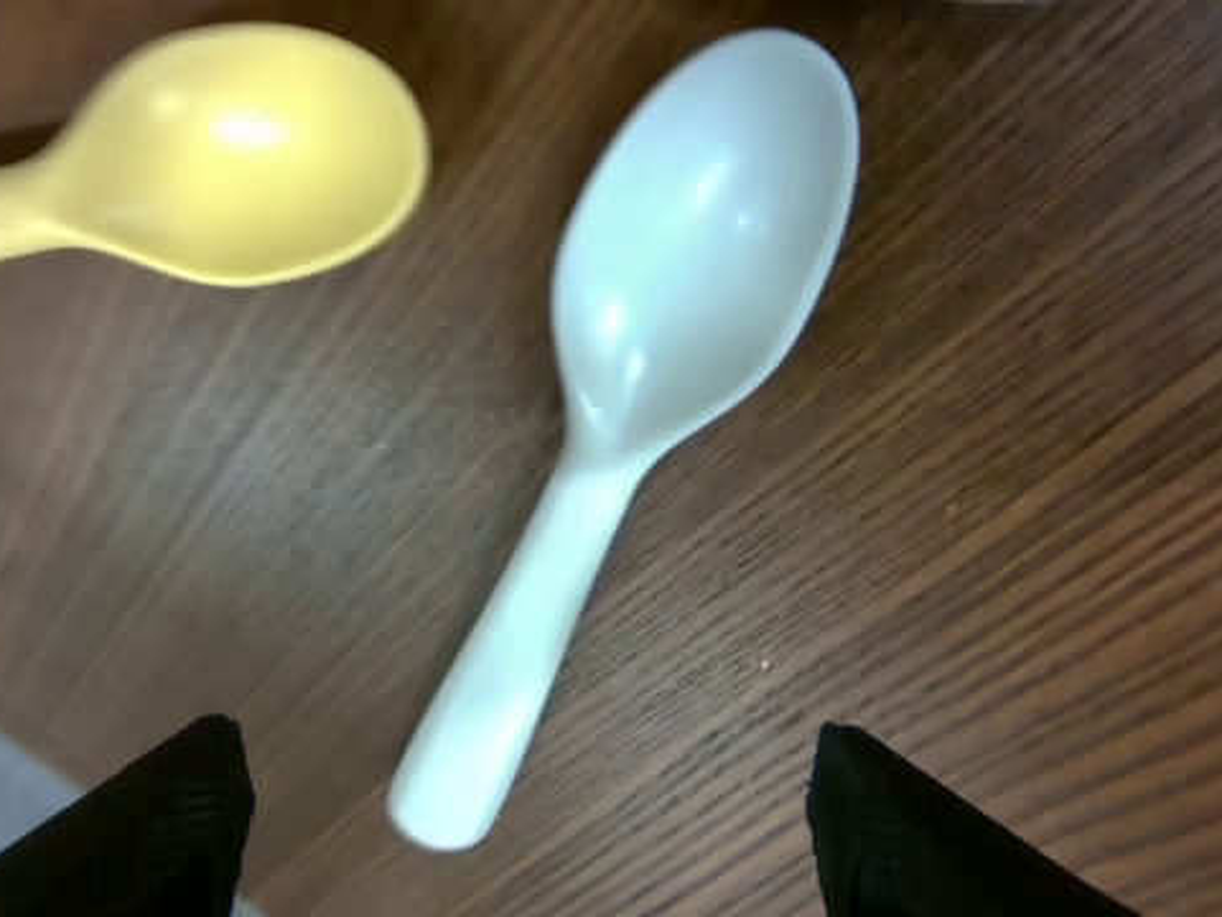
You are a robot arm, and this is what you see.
Input: Moving the center of a region of interest from the white spoon seen at (706, 225) over to the pale handle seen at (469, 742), is the horizontal move to the right or left?
Options: right | left
Output: left
Input: If the pale handle were moved halfway toward the yellow spoon seen at (232, 169), would it then be right of the yellow spoon seen at (232, 169) in the camera's view?
Options: no | yes
Output: yes
Input: Suppose someone insists the white spoon seen at (706, 225) is not farther from the camera than the pale handle. Are they right or wrong?
Options: wrong | right
Output: right
Input: Which way would a fan aimed from the yellow spoon seen at (232, 169) at the white spoon seen at (706, 225) push the air, right or left as seen by the camera?
Options: right | left
Output: right
Input: Would the pale handle need a longer hook than the white spoon seen at (706, 225) to pull it in to the camera?
Options: no | yes
Output: yes
